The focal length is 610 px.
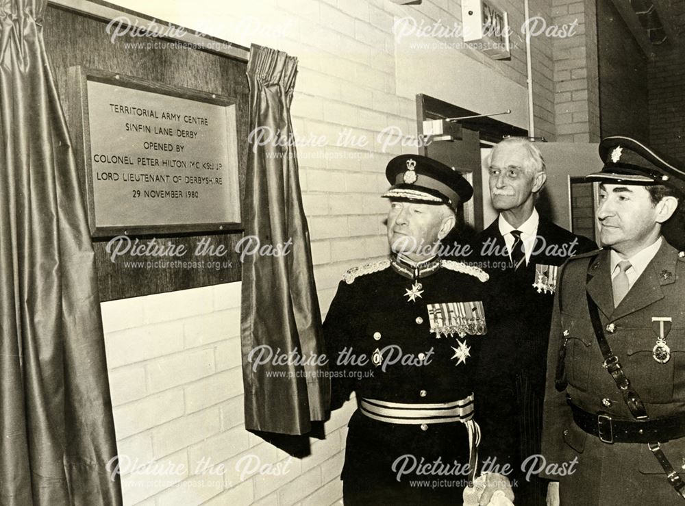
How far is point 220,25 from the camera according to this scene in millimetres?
2002

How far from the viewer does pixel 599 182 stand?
7.12ft

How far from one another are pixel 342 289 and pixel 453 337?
0.47 meters

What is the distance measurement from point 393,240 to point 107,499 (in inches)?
51.1

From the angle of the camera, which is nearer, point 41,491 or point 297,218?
point 41,491

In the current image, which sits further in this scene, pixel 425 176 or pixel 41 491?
pixel 425 176

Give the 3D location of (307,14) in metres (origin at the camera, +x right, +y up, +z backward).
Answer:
(-0.14, 0.95, -2.44)

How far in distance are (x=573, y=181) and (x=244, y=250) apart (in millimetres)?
3181

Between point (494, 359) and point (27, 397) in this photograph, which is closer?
point (27, 397)

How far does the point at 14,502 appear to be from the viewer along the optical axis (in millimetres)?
1222

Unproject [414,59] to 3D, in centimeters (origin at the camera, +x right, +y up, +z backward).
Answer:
(38, 102, -322)

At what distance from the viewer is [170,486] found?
180 centimetres

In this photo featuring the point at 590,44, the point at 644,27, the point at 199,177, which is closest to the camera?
the point at 199,177

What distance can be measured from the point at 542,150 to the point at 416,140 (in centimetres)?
143

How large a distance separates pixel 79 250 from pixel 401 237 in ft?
3.93

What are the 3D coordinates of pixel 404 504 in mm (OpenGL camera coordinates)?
(226, -917, -2236)

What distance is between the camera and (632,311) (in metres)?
2.03

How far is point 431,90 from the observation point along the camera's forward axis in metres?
3.41

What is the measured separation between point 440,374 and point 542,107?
12.8 feet

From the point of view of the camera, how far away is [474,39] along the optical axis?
3.80 m

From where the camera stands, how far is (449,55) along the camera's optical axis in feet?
11.8

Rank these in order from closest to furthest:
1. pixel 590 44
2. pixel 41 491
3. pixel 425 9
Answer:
1. pixel 41 491
2. pixel 425 9
3. pixel 590 44

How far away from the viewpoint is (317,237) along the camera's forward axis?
248cm
